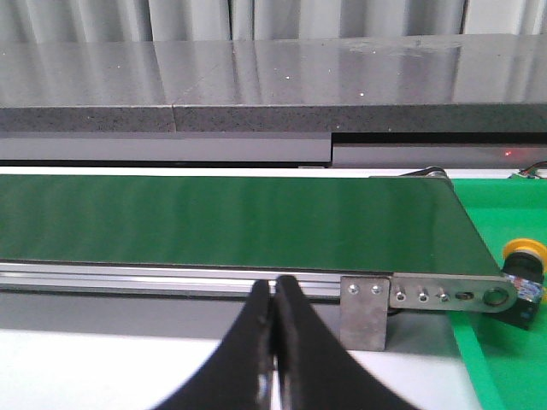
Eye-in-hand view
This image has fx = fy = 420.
[INFO] the surface at (x=69, y=38)–the surface at (x=517, y=258) distance: 133cm
[INFO] camera distance difference the surface at (x=222, y=120) vs the surface at (x=445, y=208): 22cm
[INFO] depth reading for the surface at (x=428, y=307): 29cm
[INFO] measured distance the surface at (x=445, y=208) to the surface at (x=222, y=120): 33cm
[INFO] shallower of the surface at (x=69, y=38) and the surface at (x=517, y=258): the surface at (x=517, y=258)
